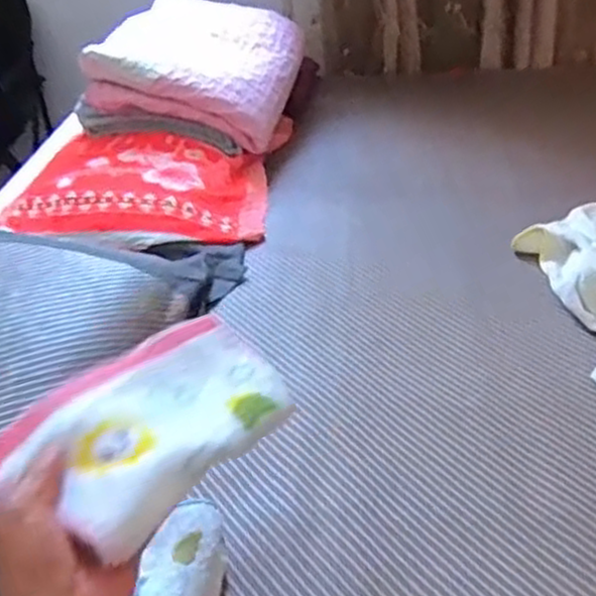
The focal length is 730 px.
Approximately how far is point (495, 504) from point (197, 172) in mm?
782

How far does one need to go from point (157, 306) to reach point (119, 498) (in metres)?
0.533

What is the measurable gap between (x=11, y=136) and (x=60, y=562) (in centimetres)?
185.8

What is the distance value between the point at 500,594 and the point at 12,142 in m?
1.827

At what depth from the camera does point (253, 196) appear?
4.252 feet

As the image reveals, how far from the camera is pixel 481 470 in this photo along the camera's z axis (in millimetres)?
767

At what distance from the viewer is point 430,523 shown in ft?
2.360

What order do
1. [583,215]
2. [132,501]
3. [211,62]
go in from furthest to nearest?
[211,62]
[583,215]
[132,501]

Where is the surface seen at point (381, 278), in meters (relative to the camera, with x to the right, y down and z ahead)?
(0.120, -0.027, 1.043)

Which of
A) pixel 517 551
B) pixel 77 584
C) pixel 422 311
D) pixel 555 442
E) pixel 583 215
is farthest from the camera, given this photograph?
pixel 583 215

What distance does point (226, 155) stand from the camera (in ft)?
4.423

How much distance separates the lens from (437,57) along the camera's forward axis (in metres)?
1.809

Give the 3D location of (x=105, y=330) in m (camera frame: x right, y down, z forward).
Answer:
(-0.227, 0.038, 0.860)

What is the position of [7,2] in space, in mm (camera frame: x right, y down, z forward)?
(-766, -779, 1927)

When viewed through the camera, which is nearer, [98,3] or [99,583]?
[99,583]

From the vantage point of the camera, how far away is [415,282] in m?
1.035

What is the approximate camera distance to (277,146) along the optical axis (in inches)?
56.13

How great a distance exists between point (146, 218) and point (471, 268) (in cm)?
49.4

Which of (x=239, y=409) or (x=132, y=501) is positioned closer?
(x=132, y=501)

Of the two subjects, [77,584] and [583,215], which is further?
[583,215]

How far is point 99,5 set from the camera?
1.928m

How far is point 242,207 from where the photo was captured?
4.091 feet

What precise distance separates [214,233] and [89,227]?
186mm
